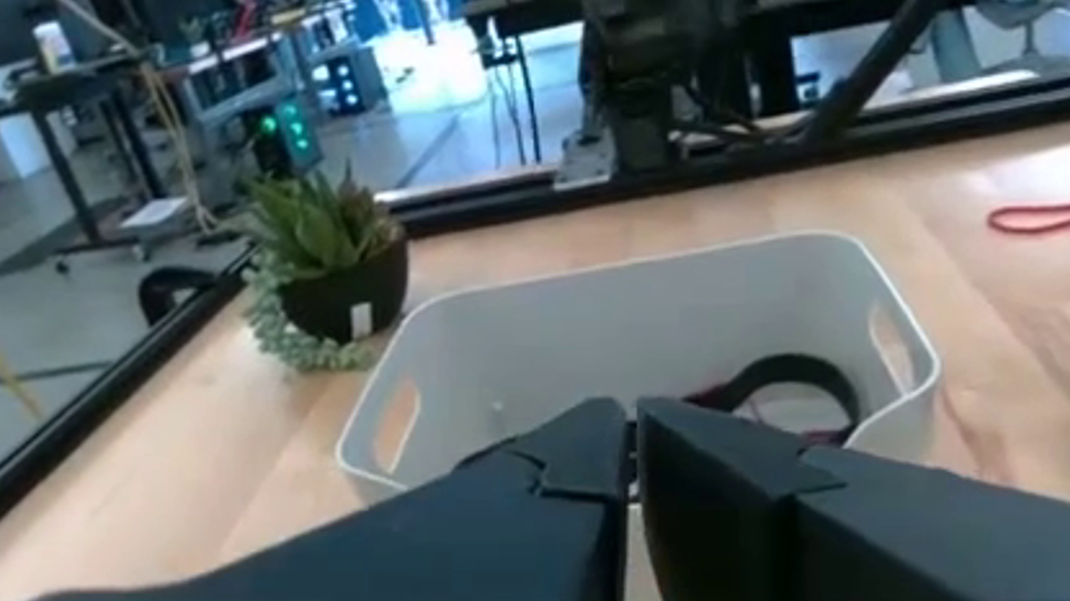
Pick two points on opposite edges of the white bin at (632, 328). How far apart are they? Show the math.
True size ~ 20.3 cm
Edges: (366, 385), (926, 340)
Size in pixels = sqrt((926 - 366)**2 + (385 - 340)**2) = 562 px
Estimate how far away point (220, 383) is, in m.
0.561
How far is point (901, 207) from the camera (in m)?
0.556
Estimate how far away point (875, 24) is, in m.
1.083
